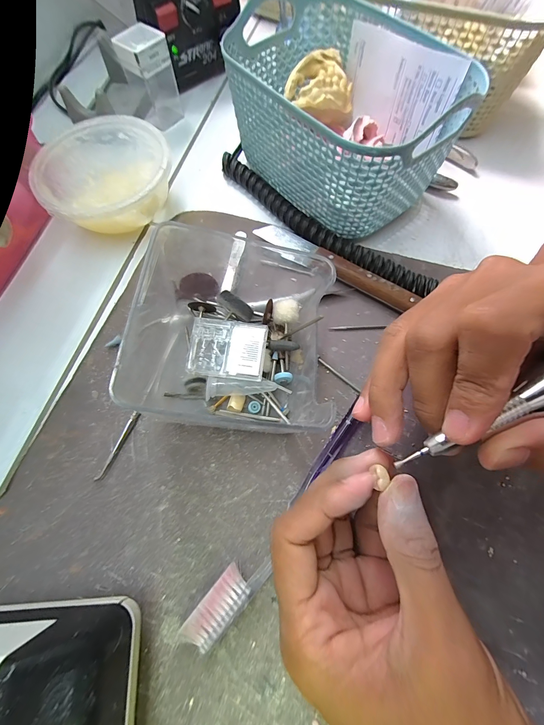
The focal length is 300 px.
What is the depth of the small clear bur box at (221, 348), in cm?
17.9
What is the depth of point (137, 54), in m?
0.248
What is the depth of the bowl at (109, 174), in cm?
23.9
